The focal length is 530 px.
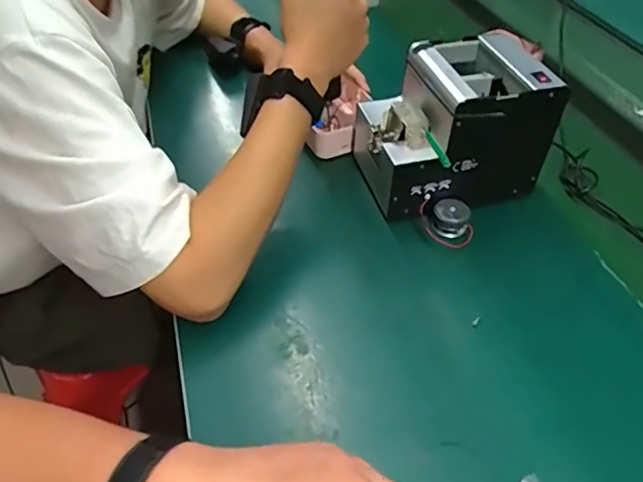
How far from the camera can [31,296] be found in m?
0.60

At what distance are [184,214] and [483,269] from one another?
30.4 cm

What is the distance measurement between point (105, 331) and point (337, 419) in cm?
31.5

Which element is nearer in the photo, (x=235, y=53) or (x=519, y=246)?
(x=519, y=246)

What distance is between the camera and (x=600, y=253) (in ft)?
1.88

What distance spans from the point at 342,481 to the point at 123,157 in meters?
0.29

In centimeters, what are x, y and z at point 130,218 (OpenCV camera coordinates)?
(-15.0, -1.8, 41.5)

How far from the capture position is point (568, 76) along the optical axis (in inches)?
31.94

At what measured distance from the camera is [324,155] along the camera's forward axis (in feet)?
2.20

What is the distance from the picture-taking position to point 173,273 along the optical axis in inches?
17.12

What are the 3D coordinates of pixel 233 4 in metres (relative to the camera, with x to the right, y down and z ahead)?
(-0.168, -0.453, 1.014)

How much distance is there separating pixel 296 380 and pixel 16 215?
27.4 centimetres

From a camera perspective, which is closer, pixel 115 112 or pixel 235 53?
pixel 115 112

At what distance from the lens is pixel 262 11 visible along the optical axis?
1.10m

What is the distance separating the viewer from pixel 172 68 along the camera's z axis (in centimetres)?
77.7

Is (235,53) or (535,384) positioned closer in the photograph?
(535,384)

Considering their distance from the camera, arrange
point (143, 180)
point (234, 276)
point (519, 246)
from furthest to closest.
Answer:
point (519, 246) → point (234, 276) → point (143, 180)

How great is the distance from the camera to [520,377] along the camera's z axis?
448 mm

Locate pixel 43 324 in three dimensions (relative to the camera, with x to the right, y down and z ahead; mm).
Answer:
(-326, 98, 620)

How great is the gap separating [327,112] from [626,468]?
47.6 centimetres

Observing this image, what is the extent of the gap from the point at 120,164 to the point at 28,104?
3.07 inches

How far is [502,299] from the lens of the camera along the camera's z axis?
1.692 feet

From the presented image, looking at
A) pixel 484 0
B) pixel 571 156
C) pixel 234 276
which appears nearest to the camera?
pixel 234 276
